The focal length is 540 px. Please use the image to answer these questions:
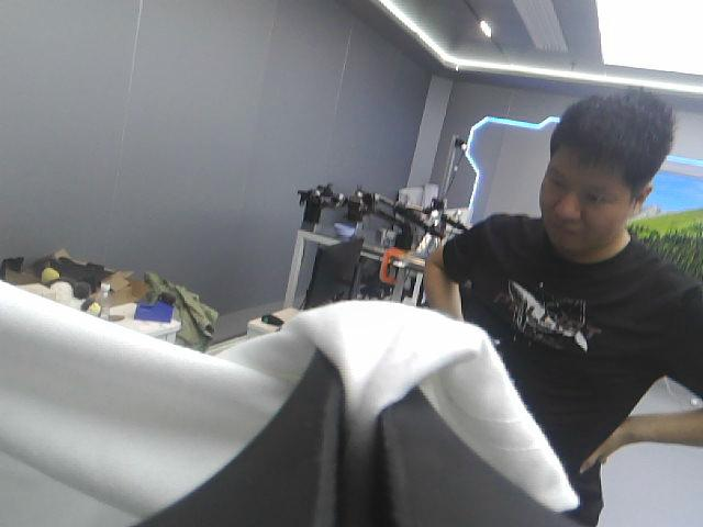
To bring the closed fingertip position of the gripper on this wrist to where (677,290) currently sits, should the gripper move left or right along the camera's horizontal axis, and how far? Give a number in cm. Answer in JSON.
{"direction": "right", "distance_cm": 50.4}

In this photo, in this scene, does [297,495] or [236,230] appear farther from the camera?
[236,230]

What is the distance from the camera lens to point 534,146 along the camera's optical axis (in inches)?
227.38

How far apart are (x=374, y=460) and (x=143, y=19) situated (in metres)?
2.990

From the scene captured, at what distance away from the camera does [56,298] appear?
1.942m

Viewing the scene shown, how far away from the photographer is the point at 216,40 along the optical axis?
3120mm

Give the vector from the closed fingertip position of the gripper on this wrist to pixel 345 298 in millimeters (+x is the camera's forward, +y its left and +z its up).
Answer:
(2614, 27, -274)

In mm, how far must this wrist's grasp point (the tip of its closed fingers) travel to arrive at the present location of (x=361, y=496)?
35

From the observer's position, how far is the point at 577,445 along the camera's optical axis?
0.986 metres

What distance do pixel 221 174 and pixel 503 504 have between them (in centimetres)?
349.0

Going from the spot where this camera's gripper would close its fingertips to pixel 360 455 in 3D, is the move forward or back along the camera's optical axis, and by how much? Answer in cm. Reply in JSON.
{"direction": "back", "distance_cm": 3.3}

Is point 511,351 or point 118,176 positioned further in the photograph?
point 118,176

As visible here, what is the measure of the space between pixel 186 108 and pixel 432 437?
3.200 m

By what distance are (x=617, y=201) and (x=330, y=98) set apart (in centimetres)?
372.6

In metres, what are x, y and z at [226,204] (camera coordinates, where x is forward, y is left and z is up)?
(3.538, 0.807, 0.214)

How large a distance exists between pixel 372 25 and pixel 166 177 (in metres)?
2.426

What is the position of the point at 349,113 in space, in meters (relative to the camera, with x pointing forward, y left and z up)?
(4.631, 0.007, 1.058)

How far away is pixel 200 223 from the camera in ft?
11.061

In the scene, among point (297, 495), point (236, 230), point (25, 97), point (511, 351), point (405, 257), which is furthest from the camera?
point (236, 230)

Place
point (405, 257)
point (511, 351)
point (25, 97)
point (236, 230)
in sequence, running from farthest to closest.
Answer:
point (236, 230) → point (405, 257) → point (25, 97) → point (511, 351)

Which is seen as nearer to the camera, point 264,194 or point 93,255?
point 93,255

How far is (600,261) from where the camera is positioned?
0.900 m

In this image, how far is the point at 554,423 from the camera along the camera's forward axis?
98.1cm

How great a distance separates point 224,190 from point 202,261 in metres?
0.479

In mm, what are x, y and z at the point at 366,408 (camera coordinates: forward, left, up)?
(91, -3, -29)

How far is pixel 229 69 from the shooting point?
3.258 metres

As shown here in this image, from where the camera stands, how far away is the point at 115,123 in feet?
8.817
